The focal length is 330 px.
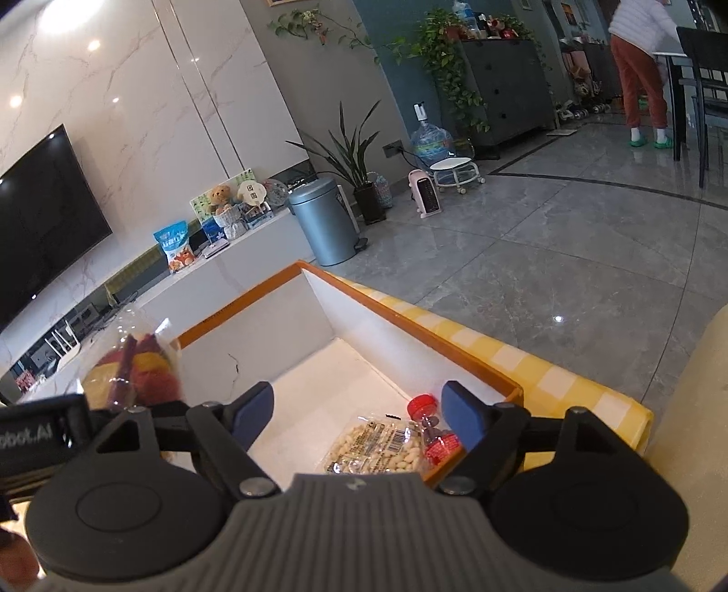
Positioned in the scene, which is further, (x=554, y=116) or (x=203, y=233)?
(x=554, y=116)

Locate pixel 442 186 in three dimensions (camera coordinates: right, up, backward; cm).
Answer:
(49.9, 72.6, -191.9)

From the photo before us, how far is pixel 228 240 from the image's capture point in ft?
5.486

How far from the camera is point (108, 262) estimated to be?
4.811 feet

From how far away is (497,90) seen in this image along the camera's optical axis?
6.818 feet

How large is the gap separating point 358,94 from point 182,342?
2.132m

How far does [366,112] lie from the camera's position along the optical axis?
1.977 metres

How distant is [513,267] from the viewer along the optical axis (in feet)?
3.696

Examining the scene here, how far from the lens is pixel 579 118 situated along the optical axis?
2748 millimetres

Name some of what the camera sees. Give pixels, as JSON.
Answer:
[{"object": "flat peanut pack", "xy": [378, 447]}, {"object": "bottle", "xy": [430, 429]}]

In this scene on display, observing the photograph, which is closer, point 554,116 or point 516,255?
point 516,255

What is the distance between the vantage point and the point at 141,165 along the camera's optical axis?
142.0cm

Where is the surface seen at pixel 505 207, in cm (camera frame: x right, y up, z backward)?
(72.3, 49.1, -153.0)

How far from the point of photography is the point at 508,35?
6.716 ft

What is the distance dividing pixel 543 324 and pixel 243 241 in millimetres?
1361

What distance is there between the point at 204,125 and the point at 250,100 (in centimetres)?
29.8

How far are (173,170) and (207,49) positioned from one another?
749 millimetres

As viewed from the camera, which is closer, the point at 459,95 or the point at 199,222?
the point at 199,222
